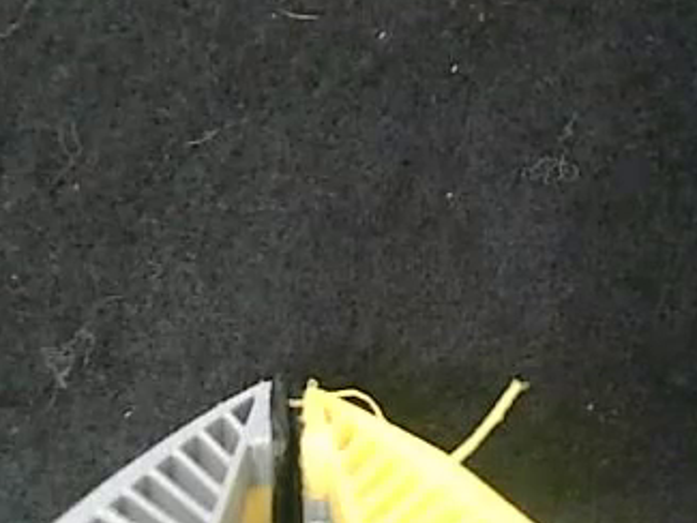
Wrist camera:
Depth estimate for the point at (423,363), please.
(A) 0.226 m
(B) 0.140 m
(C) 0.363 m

B

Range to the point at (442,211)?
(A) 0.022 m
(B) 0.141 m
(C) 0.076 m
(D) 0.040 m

B

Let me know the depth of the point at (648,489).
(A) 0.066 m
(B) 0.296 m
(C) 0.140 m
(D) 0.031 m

C

